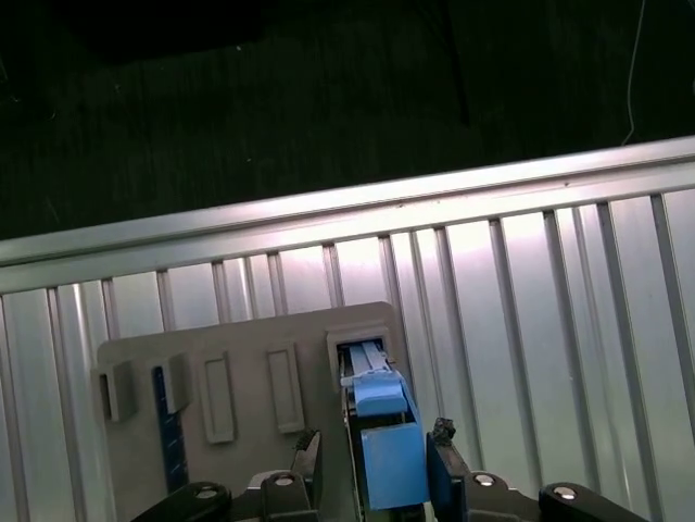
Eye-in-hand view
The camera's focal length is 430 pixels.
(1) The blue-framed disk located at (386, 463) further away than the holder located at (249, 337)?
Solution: no
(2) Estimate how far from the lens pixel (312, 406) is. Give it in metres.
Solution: approx. 0.291 metres
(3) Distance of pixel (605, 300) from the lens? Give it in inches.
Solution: approx. 11.9 inches
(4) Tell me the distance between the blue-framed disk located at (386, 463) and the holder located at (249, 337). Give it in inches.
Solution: approx. 6.7 inches
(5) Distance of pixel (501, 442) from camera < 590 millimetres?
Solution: yes
